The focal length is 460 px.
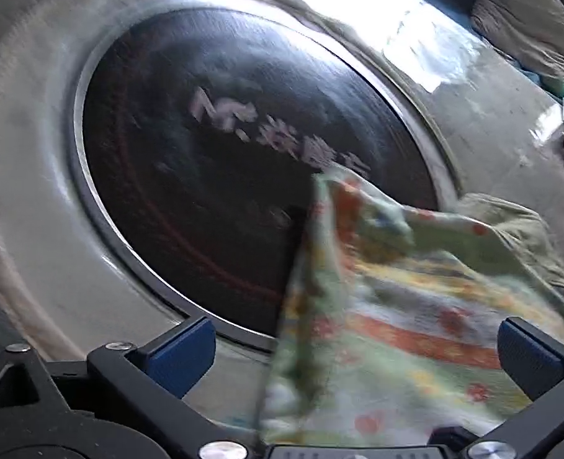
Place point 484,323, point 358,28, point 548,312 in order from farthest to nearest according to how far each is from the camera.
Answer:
1. point 358,28
2. point 548,312
3. point 484,323

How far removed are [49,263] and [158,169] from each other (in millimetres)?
69

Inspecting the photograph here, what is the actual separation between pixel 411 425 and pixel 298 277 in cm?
8.2

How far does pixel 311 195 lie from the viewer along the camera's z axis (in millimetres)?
244

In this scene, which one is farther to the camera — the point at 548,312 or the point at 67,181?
the point at 548,312

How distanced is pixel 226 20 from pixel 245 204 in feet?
0.463

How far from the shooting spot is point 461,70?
0.442 m

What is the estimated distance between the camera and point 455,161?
0.335 metres

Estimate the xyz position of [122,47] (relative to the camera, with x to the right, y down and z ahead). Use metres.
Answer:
(-0.090, -0.096, 0.227)

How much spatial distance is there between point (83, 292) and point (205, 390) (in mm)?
57

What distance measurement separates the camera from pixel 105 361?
0.088 m

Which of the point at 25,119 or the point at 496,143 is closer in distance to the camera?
the point at 25,119

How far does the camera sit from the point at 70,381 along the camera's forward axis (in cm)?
8.5

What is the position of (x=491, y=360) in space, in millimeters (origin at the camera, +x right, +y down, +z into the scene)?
(104, 68, 209)

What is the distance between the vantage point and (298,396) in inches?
6.67

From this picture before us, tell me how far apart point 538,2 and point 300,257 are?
209.2 cm

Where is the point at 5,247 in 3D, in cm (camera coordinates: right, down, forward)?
(-10.4, 0.8, 14.9)

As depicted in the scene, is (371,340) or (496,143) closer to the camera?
(371,340)

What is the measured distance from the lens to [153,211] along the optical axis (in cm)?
19.3

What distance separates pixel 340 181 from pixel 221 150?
0.206 feet

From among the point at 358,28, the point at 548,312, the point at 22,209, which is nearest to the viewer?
the point at 22,209

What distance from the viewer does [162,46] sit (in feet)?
0.795

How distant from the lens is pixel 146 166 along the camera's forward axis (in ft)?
0.664
